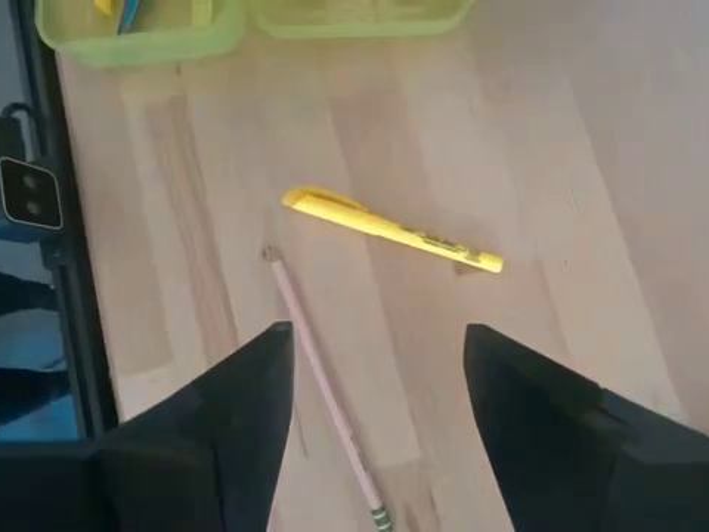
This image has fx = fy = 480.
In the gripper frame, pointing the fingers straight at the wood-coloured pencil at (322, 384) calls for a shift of 1.8cm to the left and 11.2cm down.
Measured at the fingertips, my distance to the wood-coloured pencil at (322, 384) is 18.4cm.
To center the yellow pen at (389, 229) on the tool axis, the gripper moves 2.1cm to the right and 2.5cm down.
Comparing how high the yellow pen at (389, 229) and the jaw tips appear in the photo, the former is higher.
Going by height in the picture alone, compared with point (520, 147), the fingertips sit lower.
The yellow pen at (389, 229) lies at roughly 28.2cm from the camera.
